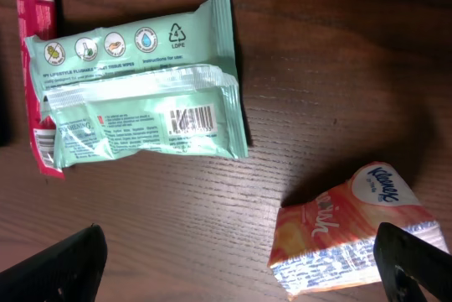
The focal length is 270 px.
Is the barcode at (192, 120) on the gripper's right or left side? left
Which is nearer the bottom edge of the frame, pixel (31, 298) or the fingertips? pixel (31, 298)
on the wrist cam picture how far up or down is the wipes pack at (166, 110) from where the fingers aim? up: 28 millimetres
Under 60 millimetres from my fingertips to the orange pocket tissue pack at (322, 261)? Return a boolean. true
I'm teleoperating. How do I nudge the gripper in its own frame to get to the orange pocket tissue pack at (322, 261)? right: 38 millimetres, then down: 22 millimetres, then forward: 16 millimetres
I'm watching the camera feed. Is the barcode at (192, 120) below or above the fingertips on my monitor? above
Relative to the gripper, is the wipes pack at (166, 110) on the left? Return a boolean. true
